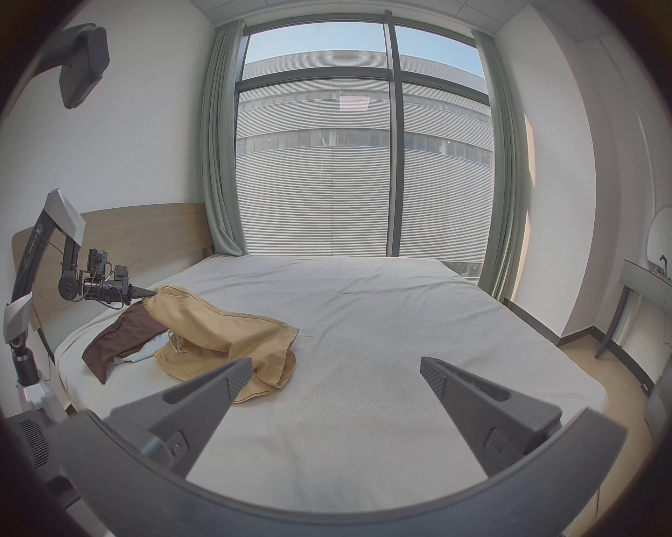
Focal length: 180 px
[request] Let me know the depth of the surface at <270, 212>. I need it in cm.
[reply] The z-distance from the camera to the surface at <270, 212> is 150.1 centimeters.
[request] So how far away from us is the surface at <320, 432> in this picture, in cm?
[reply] The range from the camera to the surface at <320, 432> is 25.6 centimeters.
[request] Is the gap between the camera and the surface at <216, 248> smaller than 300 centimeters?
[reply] Yes
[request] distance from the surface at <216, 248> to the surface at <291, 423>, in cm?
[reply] The 3D distance between the surface at <216, 248> and the surface at <291, 423> comes to 156.8 centimeters.
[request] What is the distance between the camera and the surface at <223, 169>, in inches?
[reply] The distance from the camera to the surface at <223, 169> is 47.7 inches.
